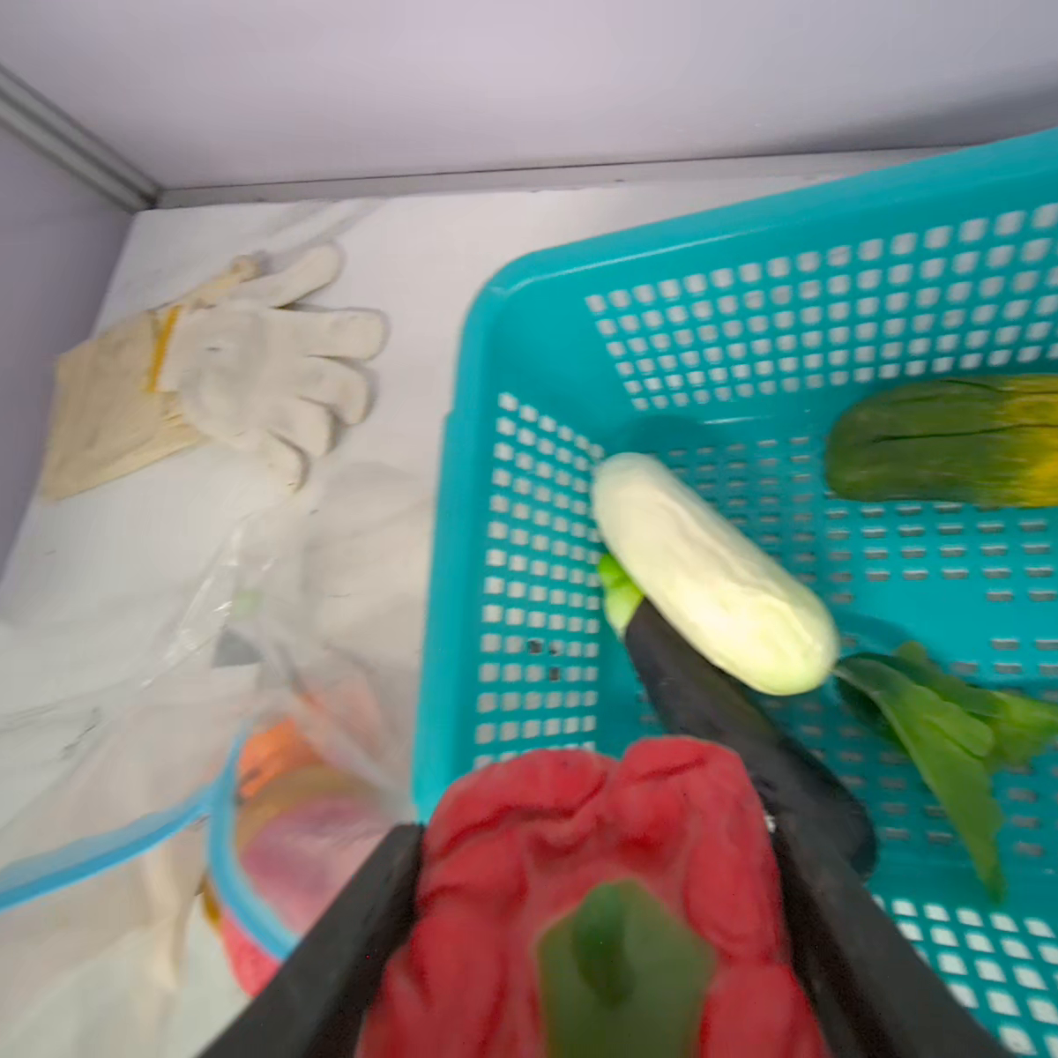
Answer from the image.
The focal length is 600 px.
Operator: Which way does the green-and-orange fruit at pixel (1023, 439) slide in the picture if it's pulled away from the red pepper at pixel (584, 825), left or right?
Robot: Right
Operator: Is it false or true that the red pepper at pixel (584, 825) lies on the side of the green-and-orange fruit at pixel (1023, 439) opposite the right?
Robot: True
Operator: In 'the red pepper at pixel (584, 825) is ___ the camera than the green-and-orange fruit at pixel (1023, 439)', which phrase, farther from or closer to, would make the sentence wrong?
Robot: Farther from
